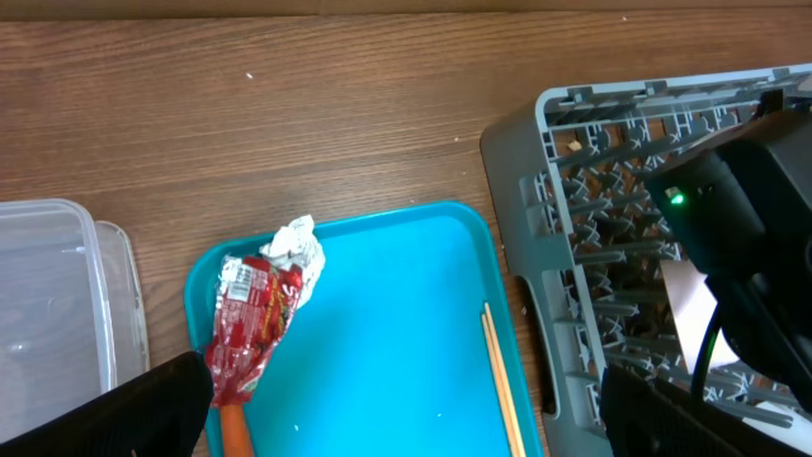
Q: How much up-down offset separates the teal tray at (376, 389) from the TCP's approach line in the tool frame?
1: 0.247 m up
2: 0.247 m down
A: 2
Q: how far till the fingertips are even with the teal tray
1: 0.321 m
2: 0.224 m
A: 2
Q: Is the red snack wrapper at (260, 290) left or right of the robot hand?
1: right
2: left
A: 2
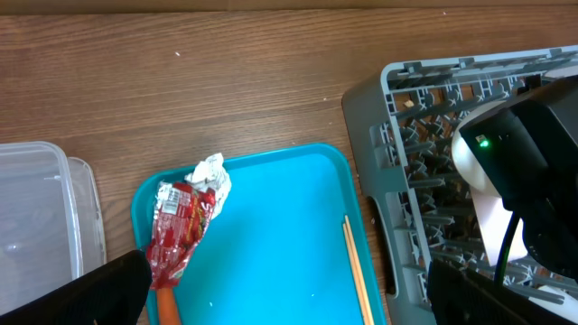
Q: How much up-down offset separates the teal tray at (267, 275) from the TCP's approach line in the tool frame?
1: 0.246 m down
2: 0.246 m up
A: 1
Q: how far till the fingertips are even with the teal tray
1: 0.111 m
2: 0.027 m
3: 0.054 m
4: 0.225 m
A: 4
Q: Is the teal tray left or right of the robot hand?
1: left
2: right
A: 1
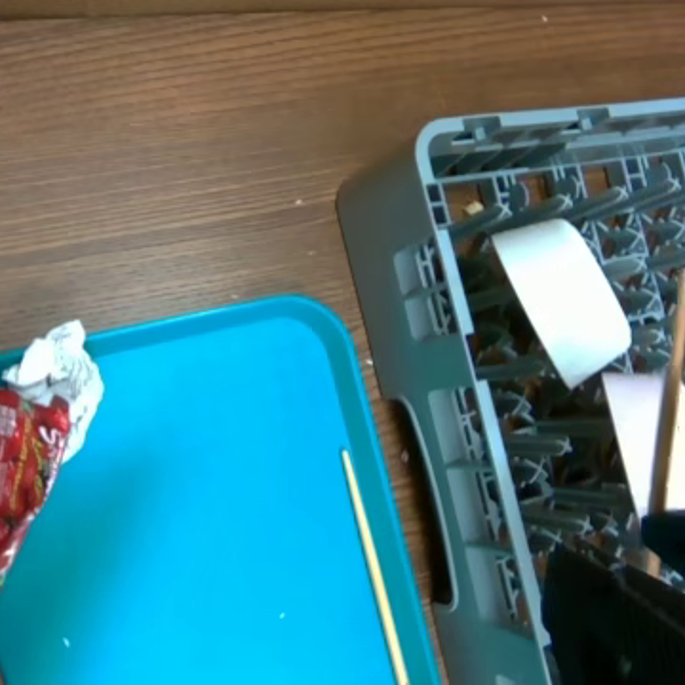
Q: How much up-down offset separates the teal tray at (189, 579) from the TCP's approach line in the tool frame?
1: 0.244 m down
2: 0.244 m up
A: 1
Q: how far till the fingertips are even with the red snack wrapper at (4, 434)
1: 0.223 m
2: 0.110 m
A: 1
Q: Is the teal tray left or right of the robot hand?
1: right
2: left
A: 2
